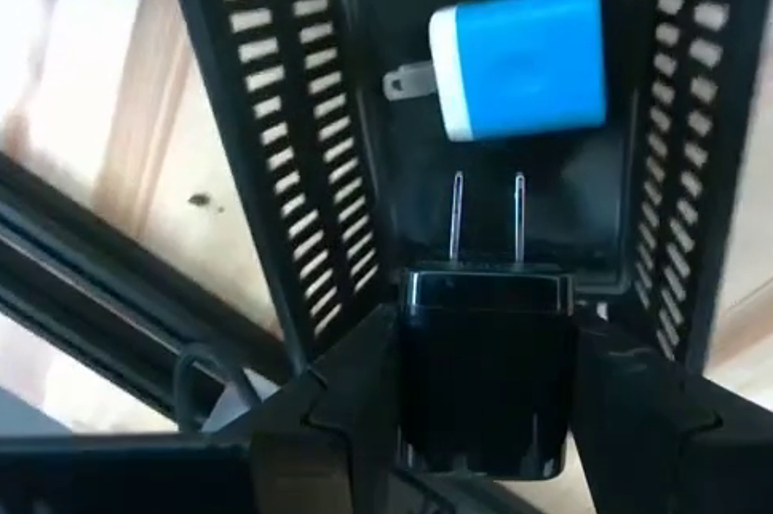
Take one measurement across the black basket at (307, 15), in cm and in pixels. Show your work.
True span ≈ 11.4 cm
Edges: (229, 158), (740, 158)
Span in the image = 740 - 229 = 511 px
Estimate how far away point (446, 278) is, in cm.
8.8
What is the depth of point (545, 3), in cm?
11.0
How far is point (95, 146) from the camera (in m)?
0.201
